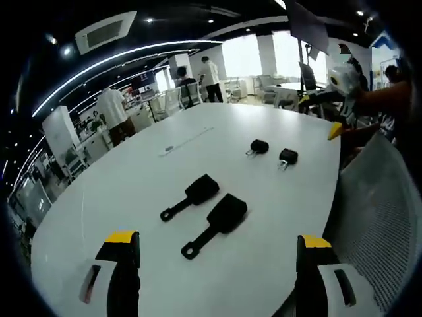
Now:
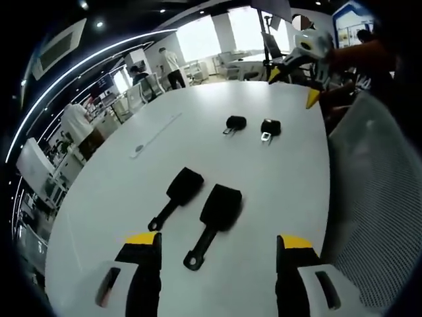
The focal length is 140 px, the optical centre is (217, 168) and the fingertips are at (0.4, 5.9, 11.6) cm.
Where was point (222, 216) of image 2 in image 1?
[226, 220]
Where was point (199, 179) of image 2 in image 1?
[215, 186]
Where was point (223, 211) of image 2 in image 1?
[228, 216]
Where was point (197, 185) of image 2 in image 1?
[213, 191]
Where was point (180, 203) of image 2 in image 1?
[194, 202]
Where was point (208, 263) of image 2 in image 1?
[203, 256]
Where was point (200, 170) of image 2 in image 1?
[218, 179]
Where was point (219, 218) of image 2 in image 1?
[223, 221]
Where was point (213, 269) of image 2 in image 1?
[206, 262]
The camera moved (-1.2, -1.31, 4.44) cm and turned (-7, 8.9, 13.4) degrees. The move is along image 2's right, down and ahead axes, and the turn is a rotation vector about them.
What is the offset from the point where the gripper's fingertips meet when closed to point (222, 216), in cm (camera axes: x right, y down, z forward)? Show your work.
Match in image 1: (226, 220)
Lens distortion: small
Corrected for the turn = (226, 220) rotated by (7, -8.9, -13.4) degrees = (214, 200)
Parallax in y = 200 - 216 = -16 px
Pixels from centre = 200 - 168 = 32 px
Depth = (focal length × move down - pixels from centre × move ahead) / parallax = (140 × (-1.31) - 32 × 4.44) / (-16) = (-183.4 - 142.08) / (-16) = -325.48 / (-16) = 20.3 cm
Right of the camera ≈ 0.8 cm
Down from the camera ≈ 7.2 cm
From the fingertips = (right, down, depth) - fingertips = (0.8, 7.2, 20.3) - (0.4, 5.9, 11.6) = (0.4, 1.3, 8.7) cm
If I closed now, would that point be between the fingertips? no
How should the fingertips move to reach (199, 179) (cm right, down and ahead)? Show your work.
Match in image 1: (215, 186)
Lens distortion: small
Corrected for the turn = (215, 186) rotated by (7, -8.9, -13.4) degrees = (196, 172)
Parallax in y = 172 - 179 = -7 px, too small to triangulate
Depth by eye ≈ 27.9 cm
Right of the camera = (x - centre x) × depth / focal length = (199 - 217) × 27.9 / 140 = -3.6 cm
Down from the camera = (y - centre y) × depth / focal length = (179 - 168) × 27.9 / 140 = 2.2 cm
From the fingertips = (right, down, depth) - fingertips = (-3.6, 2.2, 27.9) - (0.4, 5.9, 11.6) = (-4.0, -3.7, 16.3) cm
If I closed now, would that point be between the fingertips? no
